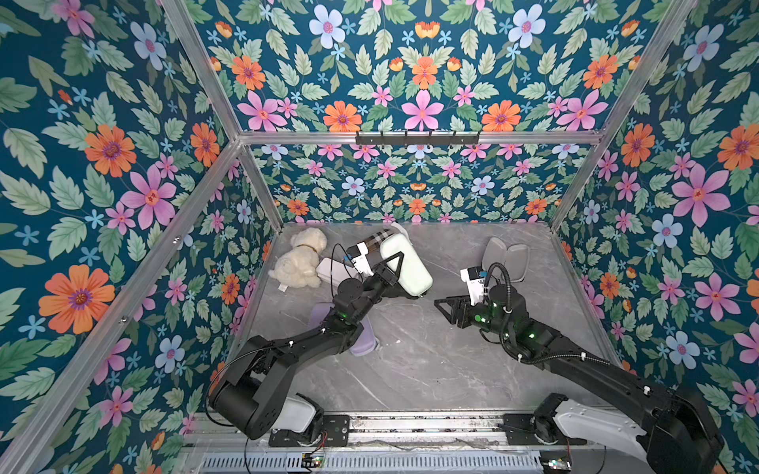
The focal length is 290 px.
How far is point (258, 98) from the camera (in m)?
0.866
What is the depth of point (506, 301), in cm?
56.6
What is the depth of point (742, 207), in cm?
58.3
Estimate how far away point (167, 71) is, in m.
0.698
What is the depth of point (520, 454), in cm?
71.0
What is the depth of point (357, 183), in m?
1.115
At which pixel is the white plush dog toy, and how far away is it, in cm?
(295, 266), 98.1 cm
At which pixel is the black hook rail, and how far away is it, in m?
(430, 140), 0.943 m
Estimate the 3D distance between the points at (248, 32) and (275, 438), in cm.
103.8
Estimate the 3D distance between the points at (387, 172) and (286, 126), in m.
0.367
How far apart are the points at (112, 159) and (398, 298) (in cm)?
78.1
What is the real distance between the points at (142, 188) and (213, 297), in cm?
36.1
